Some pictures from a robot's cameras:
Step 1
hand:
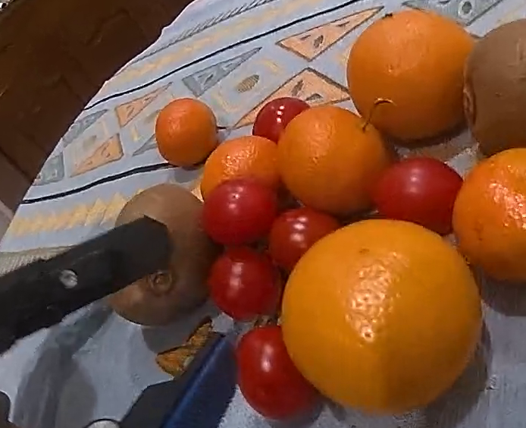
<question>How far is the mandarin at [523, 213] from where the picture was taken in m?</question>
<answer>0.113</answer>
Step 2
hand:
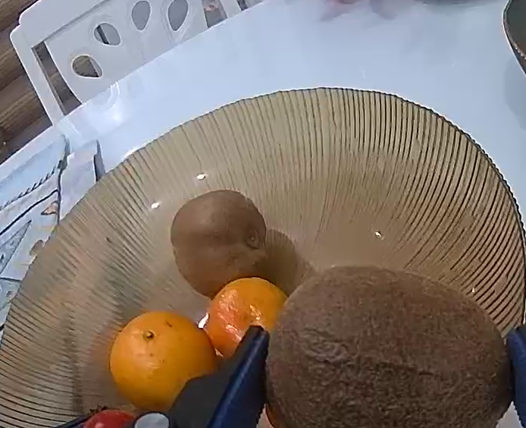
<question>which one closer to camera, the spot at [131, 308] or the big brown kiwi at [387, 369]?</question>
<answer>big brown kiwi at [387, 369]</answer>
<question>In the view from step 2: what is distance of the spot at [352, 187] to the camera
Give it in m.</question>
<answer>0.263</answer>
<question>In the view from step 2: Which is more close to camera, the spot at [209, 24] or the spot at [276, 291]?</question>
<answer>spot at [276, 291]</answer>
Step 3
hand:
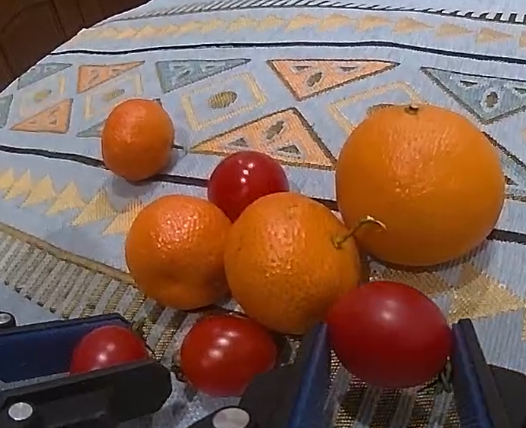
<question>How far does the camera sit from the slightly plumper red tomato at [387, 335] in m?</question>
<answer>0.107</answer>
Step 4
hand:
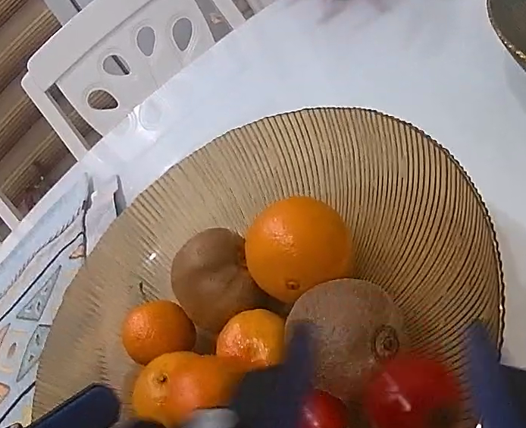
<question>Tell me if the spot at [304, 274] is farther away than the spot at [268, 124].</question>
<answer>no</answer>
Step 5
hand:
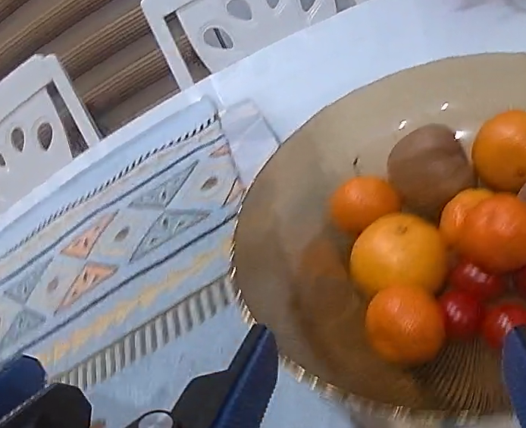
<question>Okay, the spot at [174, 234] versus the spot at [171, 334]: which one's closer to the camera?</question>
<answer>spot at [171, 334]</answer>
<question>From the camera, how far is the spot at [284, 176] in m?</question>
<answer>0.315</answer>
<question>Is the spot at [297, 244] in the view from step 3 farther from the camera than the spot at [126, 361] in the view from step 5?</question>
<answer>no</answer>
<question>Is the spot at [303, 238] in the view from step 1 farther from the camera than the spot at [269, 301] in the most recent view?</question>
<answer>no</answer>
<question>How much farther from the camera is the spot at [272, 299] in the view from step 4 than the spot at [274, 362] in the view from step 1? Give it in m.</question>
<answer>0.122</answer>
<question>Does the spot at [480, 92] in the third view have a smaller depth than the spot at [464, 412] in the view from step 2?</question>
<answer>no</answer>
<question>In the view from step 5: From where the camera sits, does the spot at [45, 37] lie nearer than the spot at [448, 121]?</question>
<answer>no</answer>
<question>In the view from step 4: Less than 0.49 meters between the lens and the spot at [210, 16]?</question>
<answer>no</answer>
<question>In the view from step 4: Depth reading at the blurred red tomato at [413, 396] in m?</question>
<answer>0.159</answer>
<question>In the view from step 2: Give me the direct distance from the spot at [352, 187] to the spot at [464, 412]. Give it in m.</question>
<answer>0.182</answer>
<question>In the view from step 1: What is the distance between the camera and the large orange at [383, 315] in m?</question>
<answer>0.107</answer>
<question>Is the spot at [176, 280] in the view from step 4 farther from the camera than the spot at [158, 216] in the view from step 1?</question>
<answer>yes</answer>
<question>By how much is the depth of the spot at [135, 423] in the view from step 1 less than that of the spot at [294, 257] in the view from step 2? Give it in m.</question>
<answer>0.191</answer>
